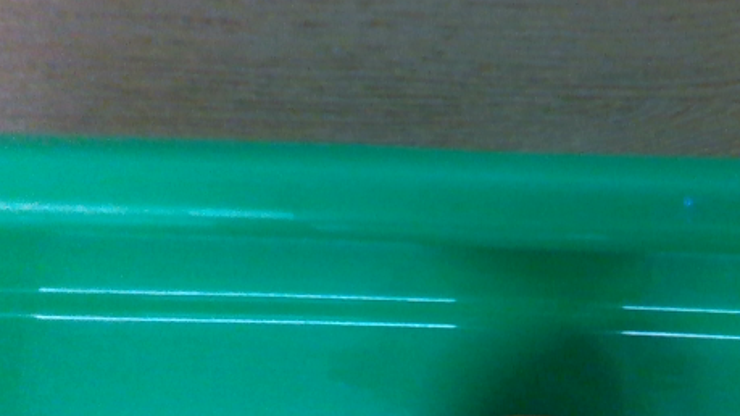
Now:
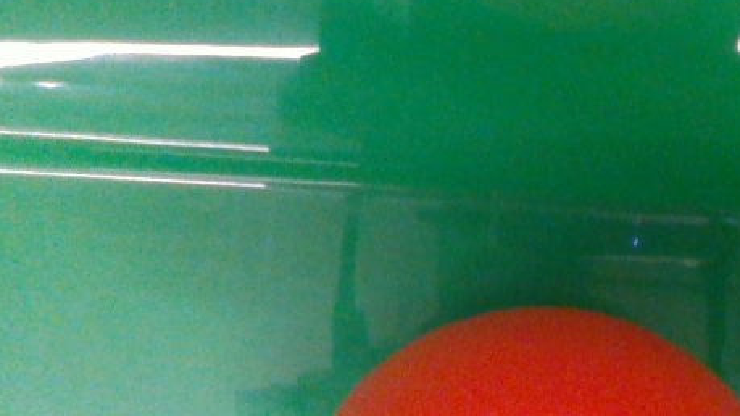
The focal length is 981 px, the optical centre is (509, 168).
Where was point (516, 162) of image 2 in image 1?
[500, 298]
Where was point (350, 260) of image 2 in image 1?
[385, 372]
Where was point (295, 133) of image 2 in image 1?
[344, 283]
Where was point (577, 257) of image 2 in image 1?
[545, 364]
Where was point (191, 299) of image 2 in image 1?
[274, 404]
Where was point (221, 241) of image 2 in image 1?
[294, 362]
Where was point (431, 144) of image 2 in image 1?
[439, 287]
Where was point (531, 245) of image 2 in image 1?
[512, 357]
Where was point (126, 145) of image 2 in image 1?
[225, 297]
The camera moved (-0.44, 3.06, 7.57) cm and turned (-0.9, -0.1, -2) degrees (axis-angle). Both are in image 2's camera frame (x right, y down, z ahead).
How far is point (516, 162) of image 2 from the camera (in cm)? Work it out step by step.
Same point in image 1: (500, 298)
Lens distortion: small
With the camera's turn undone = (500, 298) rotated by (0.9, 0.1, 2) degrees = (497, 282)
Shift in y = 282 - 162 = 120 px
Pixels from centre = 282 - 168 = 114 px
Depth = (focal length · move down - pixels from centre · move ahead) / shift = (981 · 3.06 - 114 · 7.57) / 120 = (3001.86 - 862.98) / 120 = 2138.88 / 120 = 17.8 cm
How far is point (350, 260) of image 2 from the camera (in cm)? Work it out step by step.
Same point in image 1: (385, 372)
Lens distortion: small
With the camera's turn undone = (385, 372) rotated by (0.9, 0.1, 2) degrees = (380, 352)
Shift in y = 352 - 260 = 92 px
Pixels from centre = 352 - 168 = 184 px
Depth = (focal length · move down - pixels from centre · move ahead) / shift = (981 · 3.06 - 184 · 7.57) / 92 = (3001.86 - 1392.88) / 92 = 1608.98 / 92 = 17.5 cm
